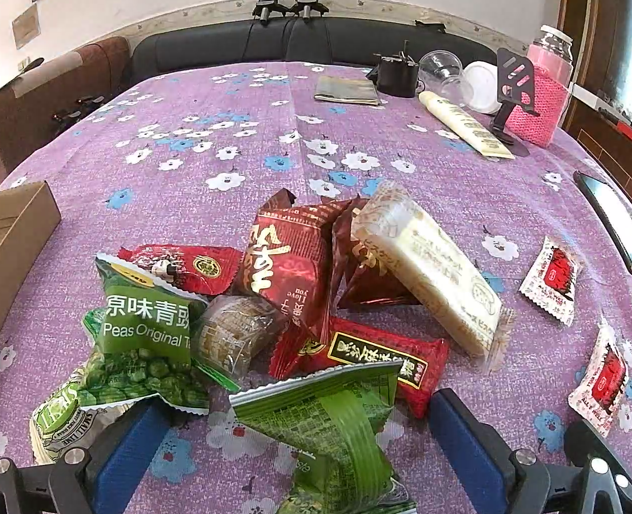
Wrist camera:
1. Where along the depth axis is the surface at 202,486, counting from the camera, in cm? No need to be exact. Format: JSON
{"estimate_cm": 8}
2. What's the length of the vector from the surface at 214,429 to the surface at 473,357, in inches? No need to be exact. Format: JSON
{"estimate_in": 4}
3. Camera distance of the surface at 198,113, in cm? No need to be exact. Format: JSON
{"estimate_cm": 30}
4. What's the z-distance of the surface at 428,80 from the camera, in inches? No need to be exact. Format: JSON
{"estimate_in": 15}
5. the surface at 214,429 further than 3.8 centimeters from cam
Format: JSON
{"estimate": true}
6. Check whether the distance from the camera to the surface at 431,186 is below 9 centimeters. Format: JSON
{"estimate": false}
